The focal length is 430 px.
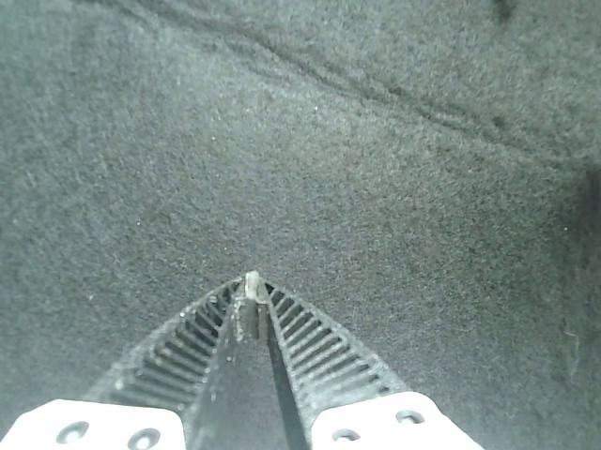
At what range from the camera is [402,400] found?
0.254ft

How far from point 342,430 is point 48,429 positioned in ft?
0.161

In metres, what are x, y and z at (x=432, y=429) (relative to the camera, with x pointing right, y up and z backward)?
(0.024, -0.037, -0.074)

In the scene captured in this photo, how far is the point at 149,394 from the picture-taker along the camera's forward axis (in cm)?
8.4

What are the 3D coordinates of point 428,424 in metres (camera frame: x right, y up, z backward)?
(0.024, -0.036, -0.075)

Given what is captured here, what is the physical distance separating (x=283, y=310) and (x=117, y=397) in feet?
0.142

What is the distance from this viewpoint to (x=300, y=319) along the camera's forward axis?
0.344 feet

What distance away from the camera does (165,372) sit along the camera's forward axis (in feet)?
0.286

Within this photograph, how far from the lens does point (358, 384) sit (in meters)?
0.087

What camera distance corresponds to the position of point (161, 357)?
0.292ft

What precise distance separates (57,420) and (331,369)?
0.051 meters

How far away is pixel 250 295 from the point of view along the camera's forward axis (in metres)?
0.117

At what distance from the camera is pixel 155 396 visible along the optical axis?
8.4 centimetres

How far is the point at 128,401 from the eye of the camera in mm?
82

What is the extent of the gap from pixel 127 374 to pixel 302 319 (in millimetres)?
41

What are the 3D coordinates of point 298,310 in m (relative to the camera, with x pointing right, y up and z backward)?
(0.001, -0.023, -0.108)
